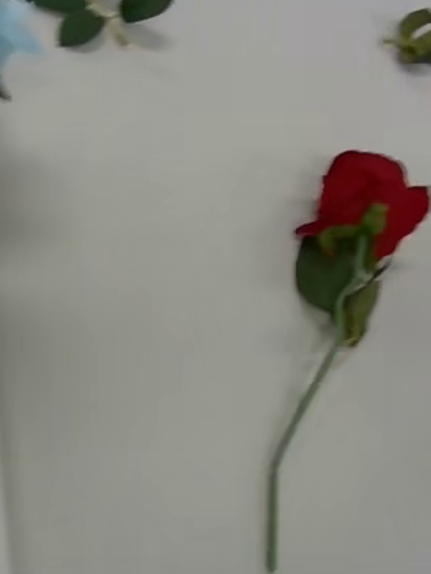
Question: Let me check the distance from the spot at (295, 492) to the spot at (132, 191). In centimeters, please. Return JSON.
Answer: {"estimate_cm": 23.4}

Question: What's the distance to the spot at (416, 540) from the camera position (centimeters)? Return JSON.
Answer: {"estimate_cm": 42.1}

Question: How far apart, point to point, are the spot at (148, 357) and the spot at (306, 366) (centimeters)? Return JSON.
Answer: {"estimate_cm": 12.1}

